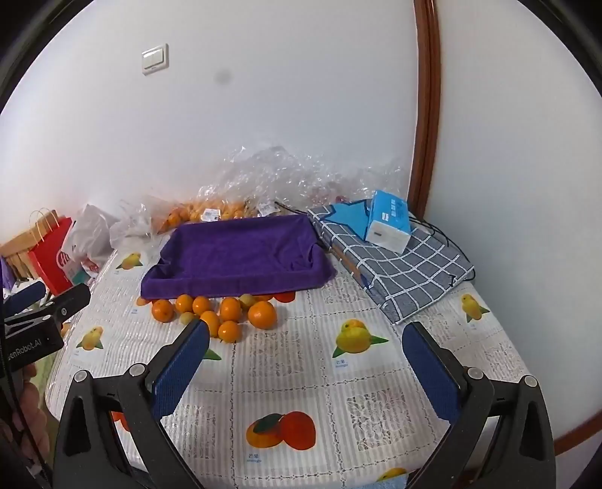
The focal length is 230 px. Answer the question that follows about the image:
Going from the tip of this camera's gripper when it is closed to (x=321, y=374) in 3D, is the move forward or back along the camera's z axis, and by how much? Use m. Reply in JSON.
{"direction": "forward", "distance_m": 0.150}

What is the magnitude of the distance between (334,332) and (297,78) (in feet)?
2.054

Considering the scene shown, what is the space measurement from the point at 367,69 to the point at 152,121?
25.48 inches

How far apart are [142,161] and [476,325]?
3.138 ft

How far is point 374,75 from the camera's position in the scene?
1.635ft

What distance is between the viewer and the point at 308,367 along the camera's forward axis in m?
0.287

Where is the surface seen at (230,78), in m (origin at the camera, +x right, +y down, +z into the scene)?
(-0.204, -0.486, 0.469)

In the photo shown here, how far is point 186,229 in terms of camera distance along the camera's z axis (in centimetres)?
52.2

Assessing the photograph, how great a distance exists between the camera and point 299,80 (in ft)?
1.641

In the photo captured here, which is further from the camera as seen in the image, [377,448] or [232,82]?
[232,82]

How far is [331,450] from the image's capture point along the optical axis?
0.197m

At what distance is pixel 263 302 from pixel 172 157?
1.820ft

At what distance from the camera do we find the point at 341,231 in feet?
1.545

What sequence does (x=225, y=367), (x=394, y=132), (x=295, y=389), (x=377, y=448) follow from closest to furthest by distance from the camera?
(x=377, y=448) < (x=295, y=389) < (x=225, y=367) < (x=394, y=132)

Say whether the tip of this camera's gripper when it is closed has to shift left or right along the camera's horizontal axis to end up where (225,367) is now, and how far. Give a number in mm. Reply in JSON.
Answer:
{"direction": "left", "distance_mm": 113}

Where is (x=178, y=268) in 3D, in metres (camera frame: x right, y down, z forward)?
(-0.274, 0.025, 0.446)

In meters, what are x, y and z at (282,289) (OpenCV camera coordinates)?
(-0.039, 0.056, 0.393)

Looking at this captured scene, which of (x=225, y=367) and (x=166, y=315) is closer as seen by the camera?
(x=225, y=367)

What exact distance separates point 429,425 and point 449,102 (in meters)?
0.750

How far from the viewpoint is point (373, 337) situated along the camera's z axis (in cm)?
32.4

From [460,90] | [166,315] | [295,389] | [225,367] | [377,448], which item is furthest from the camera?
[460,90]

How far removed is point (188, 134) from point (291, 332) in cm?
60.5

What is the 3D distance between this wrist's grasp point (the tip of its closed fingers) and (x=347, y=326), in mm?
235

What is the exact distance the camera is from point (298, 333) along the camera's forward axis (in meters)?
0.337

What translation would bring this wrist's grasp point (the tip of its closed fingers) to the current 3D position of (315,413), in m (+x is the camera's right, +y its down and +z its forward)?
(0.011, 0.155, 0.107)

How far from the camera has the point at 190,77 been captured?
17.42 inches
